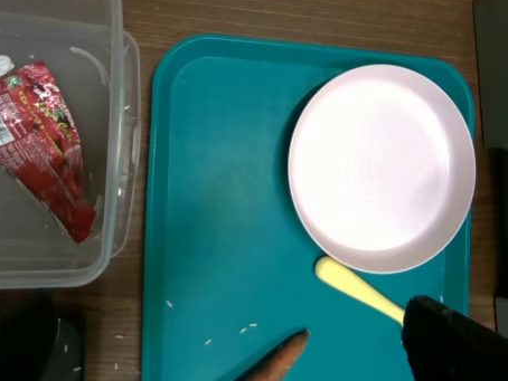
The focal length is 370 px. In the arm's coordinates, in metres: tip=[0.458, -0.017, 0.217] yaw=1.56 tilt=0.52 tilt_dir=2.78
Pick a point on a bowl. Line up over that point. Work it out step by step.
Bowl: pixel (383, 170)
Where the gripper would land: (180, 227)
Offset right in the image ≈ 0.189 m
Offset up in the image ≈ 0.052 m
Image right, in the arm's axes = (cos(yaw), sin(yaw)) = (cos(1.56), sin(1.56)) = (0.011, 1.000)
Image up, in the arm's axes = (-sin(yaw), cos(yaw)) = (-1.000, 0.011)
Move = offset right × image right + offset up × image up = 0.189 × (0.011, 1.000) + 0.052 × (-1.000, 0.011) = (-0.050, 0.190) m
New position = tip + move = (0.458, -0.017) + (-0.050, 0.190) = (0.408, 0.173) m
Length of the move = √((-0.050)² + 0.190²) = 0.196 m
Already lined up (within 0.02 m)? 0.196 ≥ 0.02, so no
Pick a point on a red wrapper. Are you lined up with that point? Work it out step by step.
Red wrapper: pixel (15, 111)
Where the gripper would land: (180, 227)
Offset right in the image ≈ -0.123 m
Offset up in the image ≈ 0.089 m
Image right, in the arm's axes = (cos(yaw), sin(yaw)) = (cos(1.56), sin(1.56)) = (0.011, 1.000)
Image up, in the arm's axes = (-sin(yaw), cos(yaw)) = (-1.000, 0.011)
Move = offset right × image right + offset up × image up = -0.123 × (0.011, 1.000) + 0.089 × (-1.000, 0.011) = (-0.090, -0.122) m
New position = tip + move = (0.458, -0.017) + (-0.090, -0.122) = (0.368, -0.139) m
Length of the move = √((-0.090)² + (-0.122)²) = 0.152 m
Lined up (within 0.02 m)? 0.152 ≥ 0.02, so no
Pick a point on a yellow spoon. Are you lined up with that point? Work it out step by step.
Yellow spoon: pixel (334, 273)
Where the gripper would land: (180, 227)
Offset right in the image ≈ 0.136 m
Offset up in the image ≈ -0.042 m
Image right, in the arm's axes = (cos(yaw), sin(yaw)) = (cos(1.56), sin(1.56)) = (0.011, 1.000)
Image up, in the arm's axes = (-sin(yaw), cos(yaw)) = (-1.000, 0.011)
Move = offset right × image right + offset up × image up = 0.136 × (0.011, 1.000) + (-0.042) × (-1.000, 0.011) = (0.043, 0.136) m
New position = tip + move = (0.458, -0.017) + (0.043, 0.136) = (0.501, 0.119) m
Length of the move = √(0.043² + 0.136²) = 0.143 m
Lined up (within 0.02 m)? 0.143 ≥ 0.02, so no
